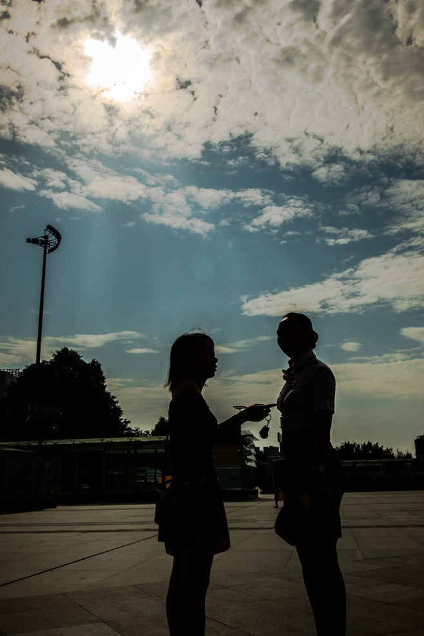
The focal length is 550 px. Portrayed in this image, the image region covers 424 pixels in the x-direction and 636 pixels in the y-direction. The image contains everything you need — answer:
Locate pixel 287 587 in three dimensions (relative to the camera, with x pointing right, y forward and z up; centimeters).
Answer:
(66, 475, -235)

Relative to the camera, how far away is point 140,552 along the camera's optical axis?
24.1 feet

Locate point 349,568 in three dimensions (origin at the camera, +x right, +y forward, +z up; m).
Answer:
(1.41, 5.57, -2.56)

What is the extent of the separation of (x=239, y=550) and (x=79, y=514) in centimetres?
1169

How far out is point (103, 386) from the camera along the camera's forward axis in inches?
2016

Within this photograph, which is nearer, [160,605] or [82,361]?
[160,605]

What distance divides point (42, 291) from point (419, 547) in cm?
2324

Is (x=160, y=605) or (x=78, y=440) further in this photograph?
(x=78, y=440)

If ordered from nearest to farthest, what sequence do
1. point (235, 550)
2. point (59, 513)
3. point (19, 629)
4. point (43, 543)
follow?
point (19, 629)
point (235, 550)
point (43, 543)
point (59, 513)

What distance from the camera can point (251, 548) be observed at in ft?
24.9

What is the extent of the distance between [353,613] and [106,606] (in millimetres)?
1855

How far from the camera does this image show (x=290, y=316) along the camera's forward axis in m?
3.17

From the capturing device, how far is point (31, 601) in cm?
450

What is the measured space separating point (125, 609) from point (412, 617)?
6.73 ft

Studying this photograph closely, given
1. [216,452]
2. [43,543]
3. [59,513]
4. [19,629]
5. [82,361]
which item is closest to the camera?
[19,629]

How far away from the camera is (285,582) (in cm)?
500

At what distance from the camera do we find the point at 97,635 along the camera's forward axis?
3.43 metres

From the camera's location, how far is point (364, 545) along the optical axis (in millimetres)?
7273

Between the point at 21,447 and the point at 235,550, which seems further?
the point at 21,447

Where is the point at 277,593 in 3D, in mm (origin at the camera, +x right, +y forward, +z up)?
(539, 4509, -2278)

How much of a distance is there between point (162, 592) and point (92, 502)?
24.5 metres

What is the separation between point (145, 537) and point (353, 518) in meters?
4.84

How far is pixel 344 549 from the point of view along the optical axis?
6957mm
